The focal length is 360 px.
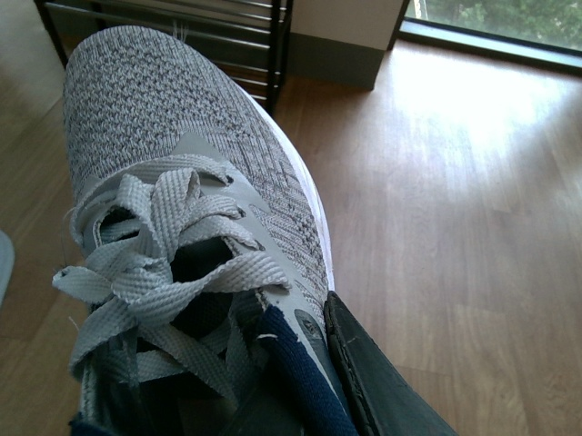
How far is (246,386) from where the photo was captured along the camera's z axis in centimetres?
7.9

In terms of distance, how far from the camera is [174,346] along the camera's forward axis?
3.36 inches

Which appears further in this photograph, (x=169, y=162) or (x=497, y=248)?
(x=497, y=248)

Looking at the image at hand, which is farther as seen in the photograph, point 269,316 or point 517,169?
point 517,169

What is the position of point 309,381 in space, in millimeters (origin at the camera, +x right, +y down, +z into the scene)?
(3, 28, 63)

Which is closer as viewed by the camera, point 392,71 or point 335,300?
point 335,300

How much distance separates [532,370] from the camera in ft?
2.01

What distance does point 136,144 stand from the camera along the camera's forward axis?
0.13m

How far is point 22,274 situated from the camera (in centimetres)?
60.5

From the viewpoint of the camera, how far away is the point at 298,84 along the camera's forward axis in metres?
1.00

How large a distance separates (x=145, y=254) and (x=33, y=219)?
735 mm

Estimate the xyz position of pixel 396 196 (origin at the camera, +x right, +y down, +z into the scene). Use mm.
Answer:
(230, -56, 796)

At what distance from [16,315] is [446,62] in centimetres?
133.3

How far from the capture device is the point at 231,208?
94mm

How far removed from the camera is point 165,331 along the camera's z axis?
85mm

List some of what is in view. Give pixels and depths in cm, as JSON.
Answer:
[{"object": "laced shoe", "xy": [174, 136], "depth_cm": 12.9}]

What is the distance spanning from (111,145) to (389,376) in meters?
0.12

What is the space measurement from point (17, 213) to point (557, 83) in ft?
5.21
